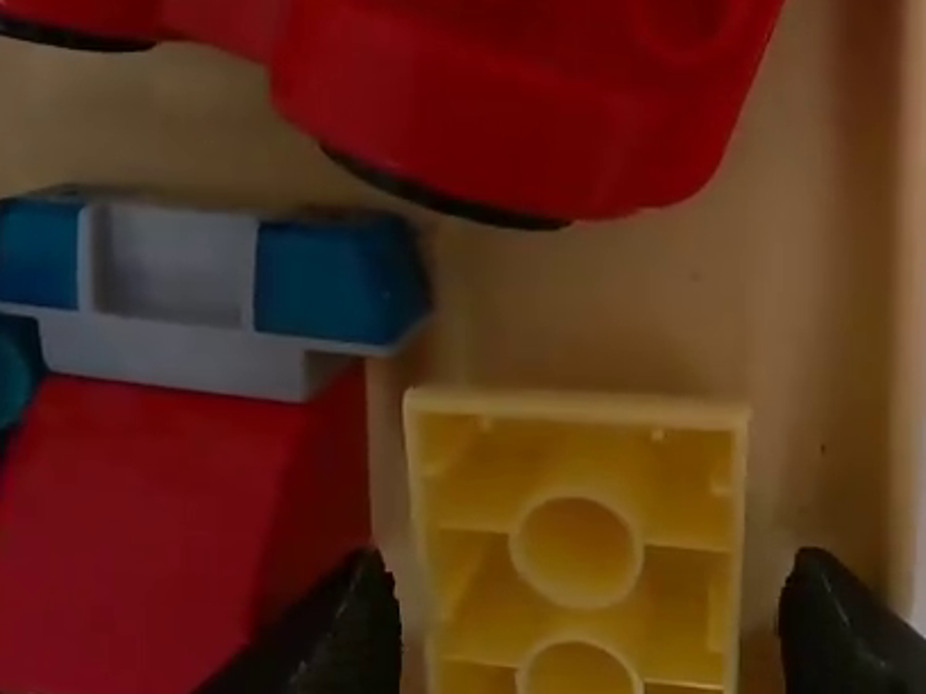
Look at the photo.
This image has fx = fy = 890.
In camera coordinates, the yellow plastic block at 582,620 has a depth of 89 millimeters.
